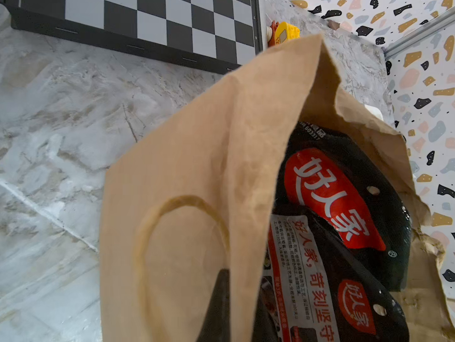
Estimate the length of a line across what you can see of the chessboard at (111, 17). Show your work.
Actual size ~ 35.0 cm
Opposite edges: (13, 17), (258, 17)
Size in the image = 258 - 13 = 245 px
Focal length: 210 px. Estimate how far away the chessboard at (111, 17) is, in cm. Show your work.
Depth = focal length * actual size / size in the image = 210 * 35.0 / 245 = 30.0 cm
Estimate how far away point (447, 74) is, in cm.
63.4
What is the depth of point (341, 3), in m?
0.566
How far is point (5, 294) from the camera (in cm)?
22.5
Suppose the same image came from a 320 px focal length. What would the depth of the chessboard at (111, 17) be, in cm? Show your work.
Depth = focal length * actual size / size in the image = 320 * 35.0 / 245 = 45.7 cm
